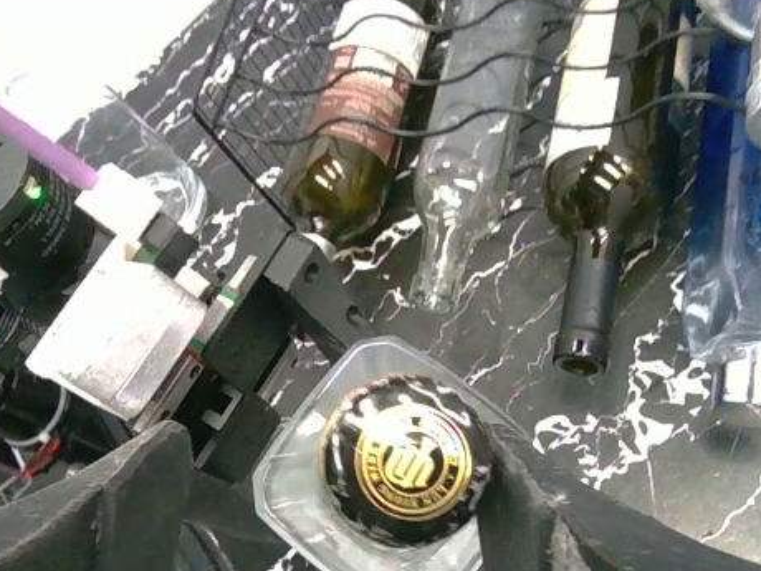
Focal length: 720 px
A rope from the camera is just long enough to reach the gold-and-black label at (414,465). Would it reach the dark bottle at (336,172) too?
No.

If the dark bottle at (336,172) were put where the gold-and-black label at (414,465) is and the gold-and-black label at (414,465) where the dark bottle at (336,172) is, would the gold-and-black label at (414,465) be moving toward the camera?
No.

